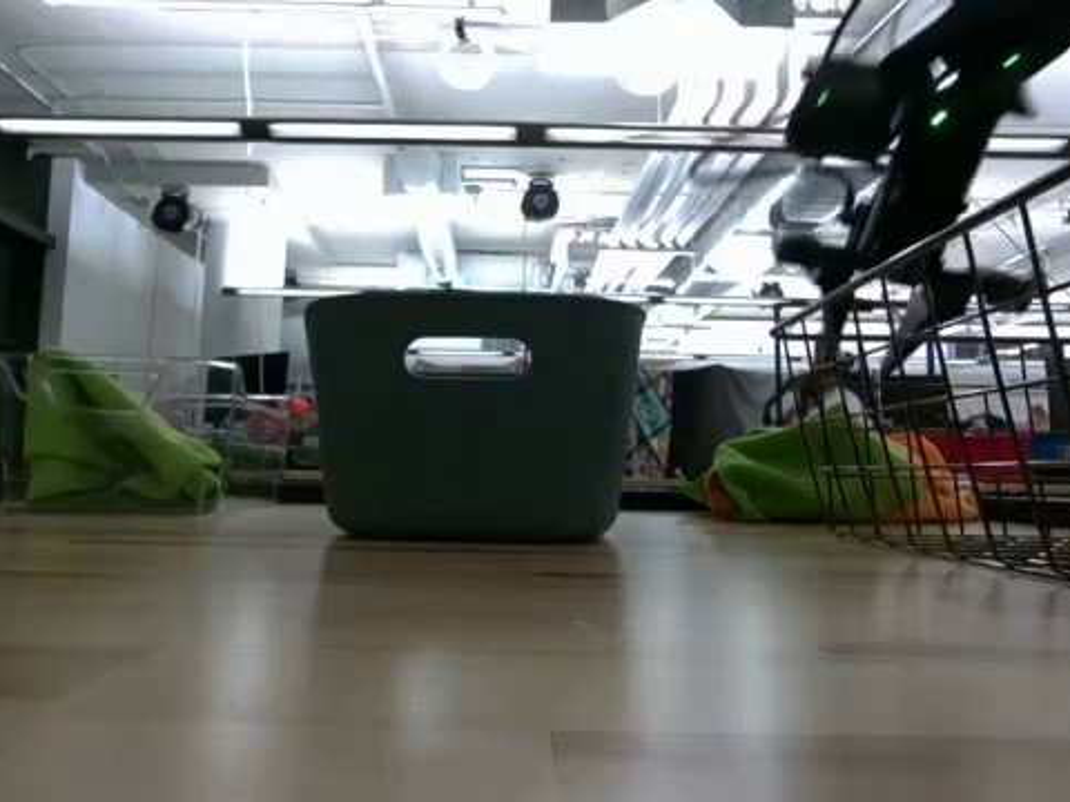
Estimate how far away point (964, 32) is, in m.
0.478
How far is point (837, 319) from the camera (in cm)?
55.8
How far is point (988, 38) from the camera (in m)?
0.474
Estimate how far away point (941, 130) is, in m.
0.491
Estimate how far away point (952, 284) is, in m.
0.544
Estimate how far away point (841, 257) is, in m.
0.556
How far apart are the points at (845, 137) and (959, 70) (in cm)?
7.8
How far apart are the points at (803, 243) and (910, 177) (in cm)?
8.0
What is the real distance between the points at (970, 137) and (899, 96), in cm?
5.7
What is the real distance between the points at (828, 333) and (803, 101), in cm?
17.7
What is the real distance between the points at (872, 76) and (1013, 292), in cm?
18.7
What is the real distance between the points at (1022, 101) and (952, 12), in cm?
7.4
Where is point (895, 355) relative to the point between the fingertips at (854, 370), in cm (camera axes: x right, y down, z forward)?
2.2, -1.1, -1.9
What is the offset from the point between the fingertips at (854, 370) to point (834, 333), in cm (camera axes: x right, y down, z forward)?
-2.8, -2.9, -2.4
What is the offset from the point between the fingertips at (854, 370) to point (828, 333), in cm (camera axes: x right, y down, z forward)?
-3.2, -2.9, -2.3
